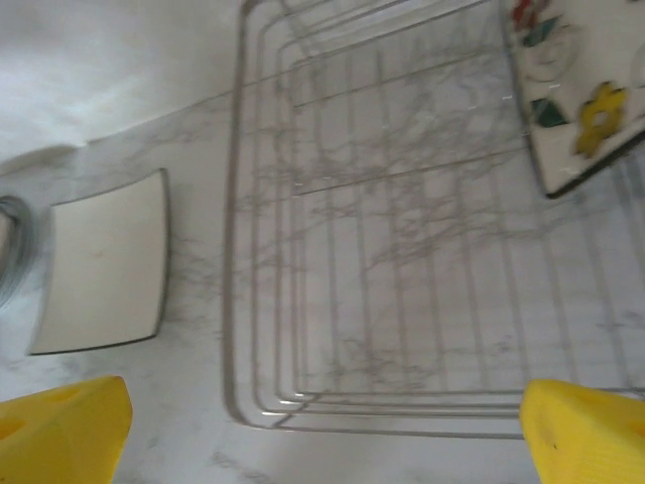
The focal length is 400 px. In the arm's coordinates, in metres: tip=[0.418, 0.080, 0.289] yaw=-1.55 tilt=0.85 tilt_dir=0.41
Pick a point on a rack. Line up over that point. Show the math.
Rack: pixel (403, 253)
Spot straight below the gripper: (453, 388)
Error right in the image ≈ -0.033 m
Error up in the image ≈ 0.121 m
Image right, in the arm's axes = (cos(yaw), sin(yaw)) = (cos(-1.55), sin(-1.55)) = (0.021, -1.000)
Image up, in the arm's axes = (-sin(yaw), cos(yaw)) = (1.000, 0.021)
Move = error right · image right + error up · image up = -0.033 · (0.021, -1.000) + 0.121 · (1.000, 0.021) = (0.120, 0.036) m
New position = tip + move = (0.418, 0.080) + (0.120, 0.036) = (0.538, 0.116) m
Distance to move = √(0.120² + 0.036²) = 0.125 m
Already lined up (within 0.02 m)? 0.125 ≥ 0.02, so no
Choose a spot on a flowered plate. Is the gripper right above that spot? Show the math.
Flowered plate: pixel (579, 96)
Spot straight below the gripper: (453, 388)
Error right in the image ≈ 0.116 m
Error up in the image ≈ 0.198 m
Image right, in the arm's axes = (cos(yaw), sin(yaw)) = (cos(-1.55), sin(-1.55)) = (0.021, -1.000)
Image up, in the arm's axes = (-sin(yaw), cos(yaw)) = (1.000, 0.021)
Move = error right · image right + error up · image up = 0.116 · (0.021, -1.000) + 0.198 · (1.000, 0.021) = (0.200, -0.112) m
New position = tip + move = (0.418, 0.080) + (0.200, -0.112) = (0.618, -0.032) m
Distance to move = √(0.200² + (-0.112)²) = 0.229 m
Lined up (within 0.02 m)? 0.229 ≥ 0.02, so no
